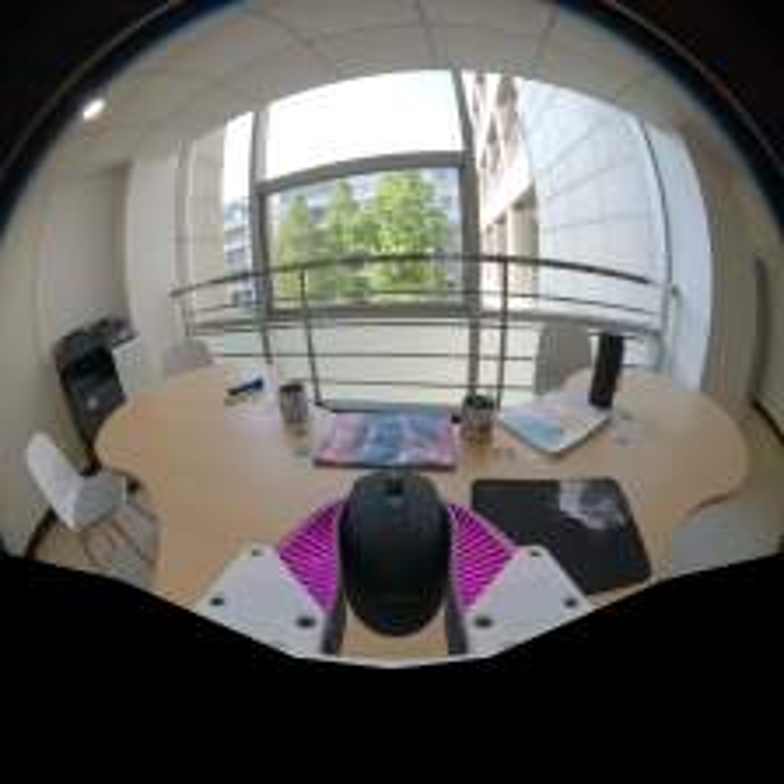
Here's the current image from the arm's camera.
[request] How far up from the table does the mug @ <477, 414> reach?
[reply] Its top is 88 millimeters up.
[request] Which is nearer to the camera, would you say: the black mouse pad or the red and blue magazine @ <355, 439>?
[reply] The black mouse pad is closest.
